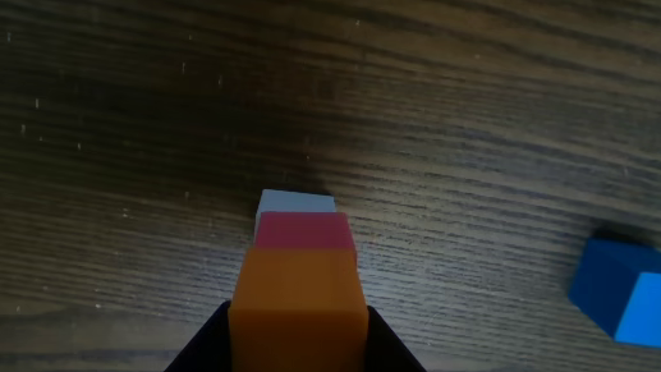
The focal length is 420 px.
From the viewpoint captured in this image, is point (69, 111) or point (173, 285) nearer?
point (69, 111)

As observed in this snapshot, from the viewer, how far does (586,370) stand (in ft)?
0.596

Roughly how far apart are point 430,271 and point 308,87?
0.084 metres

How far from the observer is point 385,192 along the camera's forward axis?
0.506 feet

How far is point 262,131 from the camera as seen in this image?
0.476 ft

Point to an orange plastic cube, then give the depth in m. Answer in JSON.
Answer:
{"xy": [298, 298], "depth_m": 0.083}

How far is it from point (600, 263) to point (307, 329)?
0.127 metres

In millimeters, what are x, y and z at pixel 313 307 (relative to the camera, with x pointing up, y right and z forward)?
(-23, -3, 80)

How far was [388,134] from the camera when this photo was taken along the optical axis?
0.149 meters

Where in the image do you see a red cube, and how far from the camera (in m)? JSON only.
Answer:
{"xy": [302, 233], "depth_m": 0.110}

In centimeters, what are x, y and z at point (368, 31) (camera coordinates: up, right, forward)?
(5.2, 1.3, 13.9)

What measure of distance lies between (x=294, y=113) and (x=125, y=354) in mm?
122

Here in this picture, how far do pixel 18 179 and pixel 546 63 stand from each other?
193mm

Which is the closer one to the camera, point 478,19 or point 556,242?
point 478,19

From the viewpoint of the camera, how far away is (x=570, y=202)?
0.161 metres

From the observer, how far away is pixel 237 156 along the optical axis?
0.147 metres

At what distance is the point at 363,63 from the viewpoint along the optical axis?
0.464 ft

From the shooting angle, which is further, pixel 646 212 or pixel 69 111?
pixel 646 212

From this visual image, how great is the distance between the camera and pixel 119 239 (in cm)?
15.2
